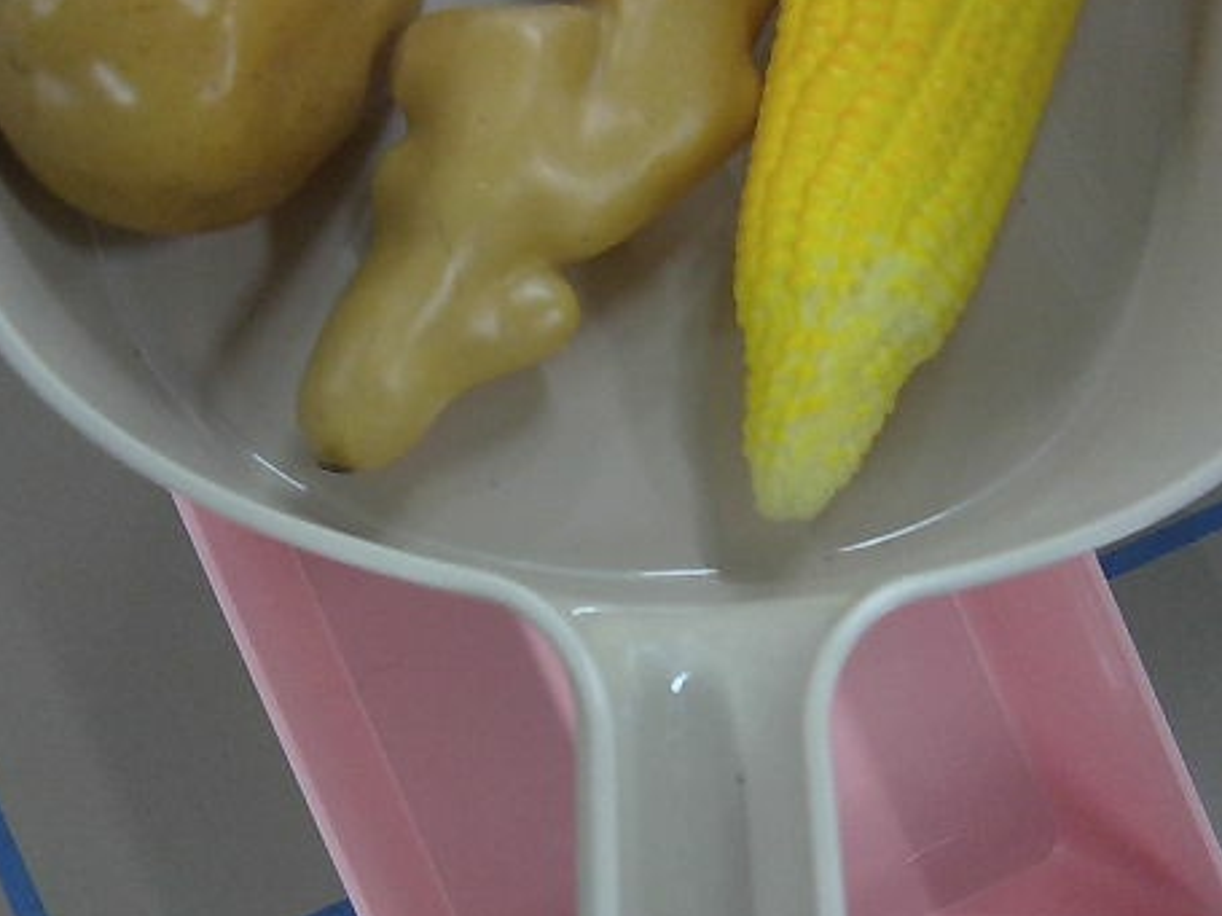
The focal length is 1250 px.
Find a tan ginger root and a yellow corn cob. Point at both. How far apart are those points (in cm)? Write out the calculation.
Tan ginger root: at (559, 119), depth ~ 17.3 cm
Yellow corn cob: at (930, 6), depth ~ 18.0 cm
Difference across the image ~ 5.6 cm
Depth difference = 18.0 - 17.3 = 0.7 cm
Distance = sqrt(difference across the image**2 + depth difference**2) = sqrt(5.6**2 + 0.7**2) = 5.6 cm
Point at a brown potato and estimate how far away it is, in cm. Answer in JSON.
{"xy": [178, 52], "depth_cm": 16.0}
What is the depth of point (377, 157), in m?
0.193
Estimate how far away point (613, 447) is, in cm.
19.3
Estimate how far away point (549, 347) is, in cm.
17.8
